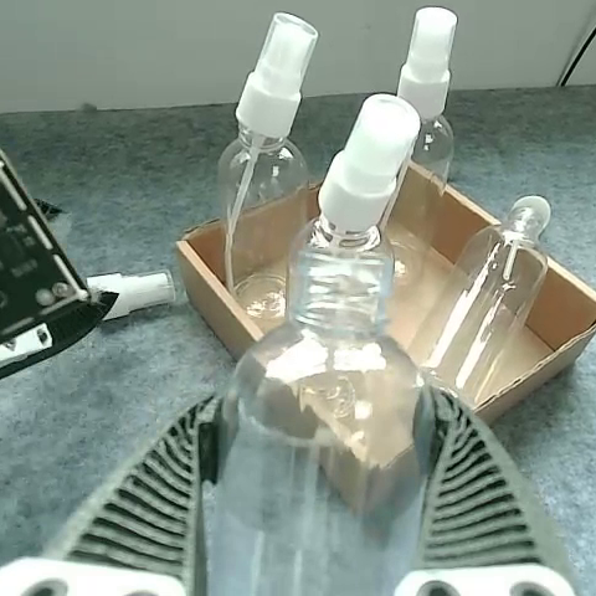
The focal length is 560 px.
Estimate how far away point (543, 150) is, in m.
0.447
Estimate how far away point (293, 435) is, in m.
0.107
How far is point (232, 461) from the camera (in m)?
0.112
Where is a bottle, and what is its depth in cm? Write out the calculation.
Position in the image: (261, 167)
Opposite edges: (218, 164), (306, 169)
Apparent size = √((306 − 218)² + (169 − 164)²) = 88 px
True size ≈ 3.9 cm
Distance = focal length × true size / apparent size = 560 × 3.9 / 88 = 24.8 cm
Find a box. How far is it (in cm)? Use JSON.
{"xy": [570, 311], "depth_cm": 28.6}
